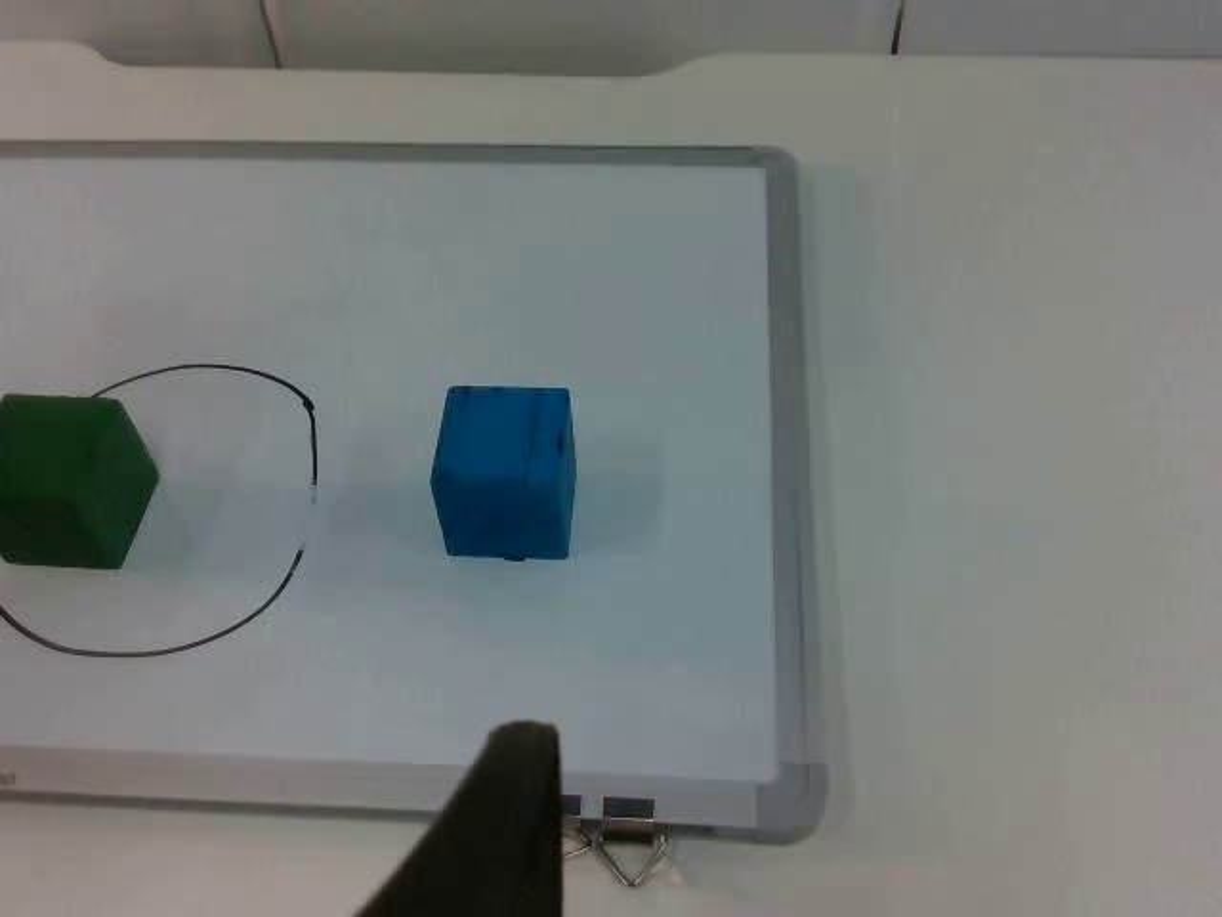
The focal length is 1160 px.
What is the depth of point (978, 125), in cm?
65.2
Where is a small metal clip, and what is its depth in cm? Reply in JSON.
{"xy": [621, 841], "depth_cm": 39.9}
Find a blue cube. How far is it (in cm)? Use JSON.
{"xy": [506, 472], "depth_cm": 43.0}
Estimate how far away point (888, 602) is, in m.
0.454
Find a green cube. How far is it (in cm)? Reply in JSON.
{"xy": [75, 480], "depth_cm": 44.2}
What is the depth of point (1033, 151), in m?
0.633
